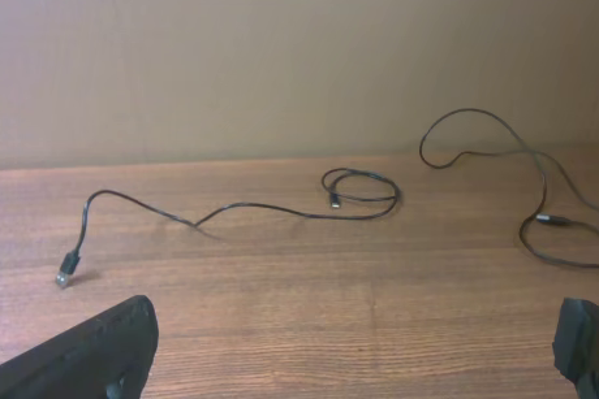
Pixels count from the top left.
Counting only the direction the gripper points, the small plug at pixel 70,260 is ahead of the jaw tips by twenty-four centimetres.
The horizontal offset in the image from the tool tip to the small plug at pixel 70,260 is twenty-seven centimetres left.
